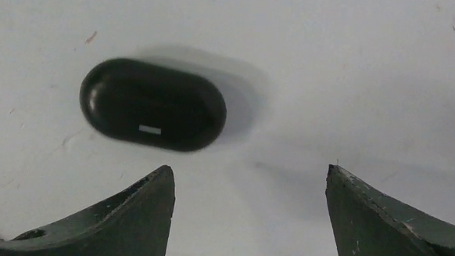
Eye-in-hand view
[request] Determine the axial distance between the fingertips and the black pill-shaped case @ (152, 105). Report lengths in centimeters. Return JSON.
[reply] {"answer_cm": 2.5}
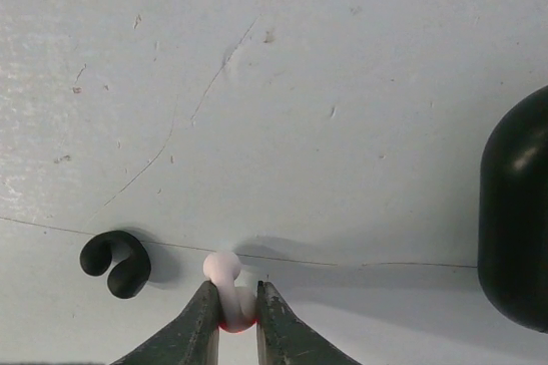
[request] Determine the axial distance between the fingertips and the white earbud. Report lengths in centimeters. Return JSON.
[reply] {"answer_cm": 0.7}
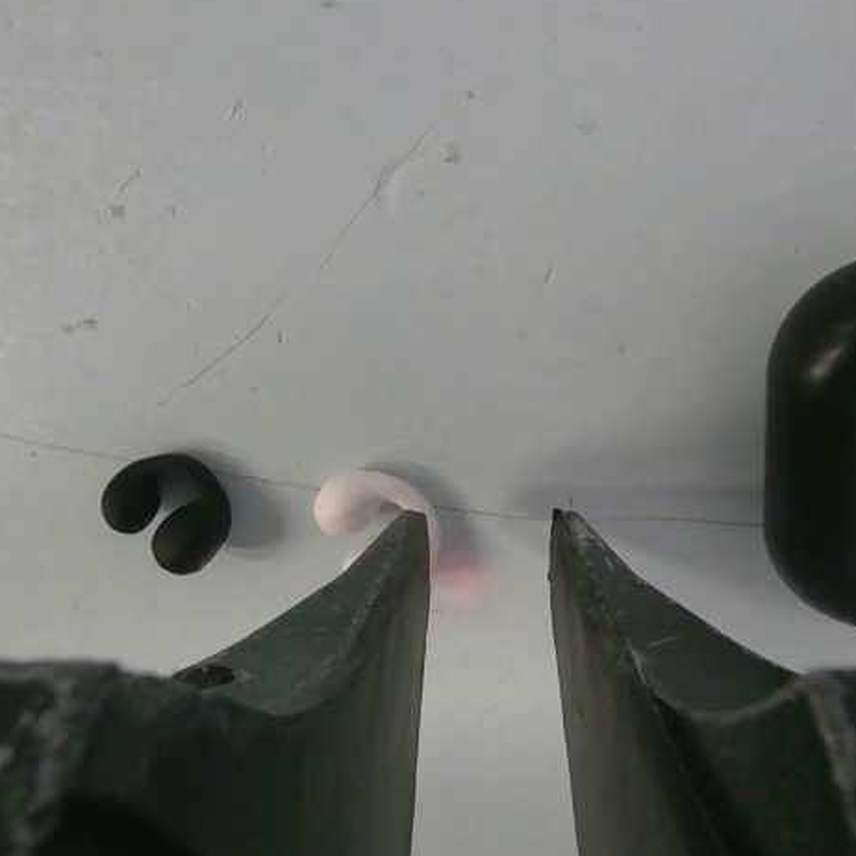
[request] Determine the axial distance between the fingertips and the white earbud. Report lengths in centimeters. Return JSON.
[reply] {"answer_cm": 1.3}
